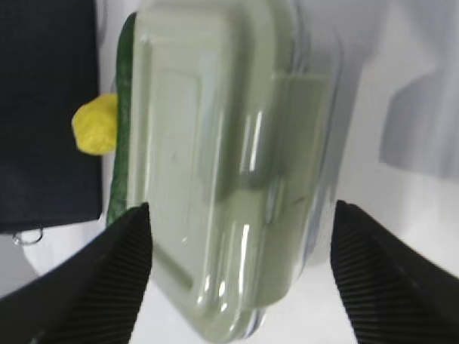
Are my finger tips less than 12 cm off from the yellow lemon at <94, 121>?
Nope
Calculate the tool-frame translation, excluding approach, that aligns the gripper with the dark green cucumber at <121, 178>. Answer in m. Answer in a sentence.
To center the dark green cucumber at <121, 178> on the tool axis, the gripper moves 0.075 m left and 0.045 m down.
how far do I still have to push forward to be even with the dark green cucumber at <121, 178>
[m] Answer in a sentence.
The remaining forward travel before the fingers are even with the dark green cucumber at <121, 178> is 0.116 m.
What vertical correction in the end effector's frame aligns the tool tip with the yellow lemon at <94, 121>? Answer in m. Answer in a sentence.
For the arm to point straight at the yellow lemon at <94, 121>, its up/down shift in the gripper's frame is 0.024 m down.
